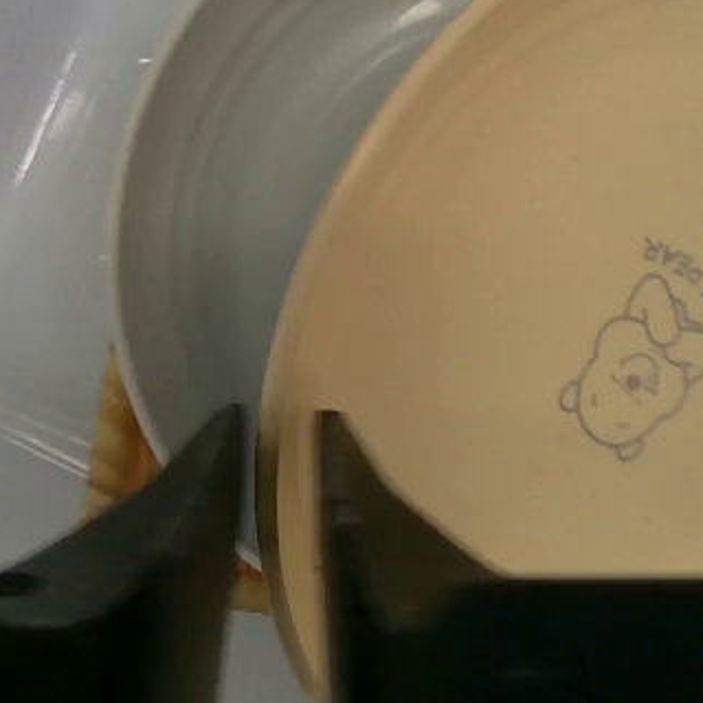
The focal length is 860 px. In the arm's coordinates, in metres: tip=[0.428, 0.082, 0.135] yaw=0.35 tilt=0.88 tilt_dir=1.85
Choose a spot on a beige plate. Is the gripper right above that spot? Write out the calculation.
Beige plate: at (653, 299)
Going straight down, the gripper lands at: (278, 431)
Gap right in the image ~ 0.072 m
Gap up in the image ~ 0.024 m
Image right, in the arm's axes = (cos(yaw), sin(yaw)) = (cos(0.35), sin(0.35)) = (0.939, 0.343)
Image up, in the arm's axes = (-sin(yaw), cos(yaw)) = (-0.343, 0.939)
Move = gap right * image right + gap up * image up = 0.072 * (0.939, 0.343) + 0.024 * (-0.343, 0.939) = (0.059, 0.047) m
New position = tip + move = (0.428, 0.082) + (0.059, 0.047) = (0.487, 0.129) m
Distance to move = sqrt(0.059**2 + 0.047**2) = 0.075 m
Lined up (within 0.02 m)? 0.075 >= 0.02, so no
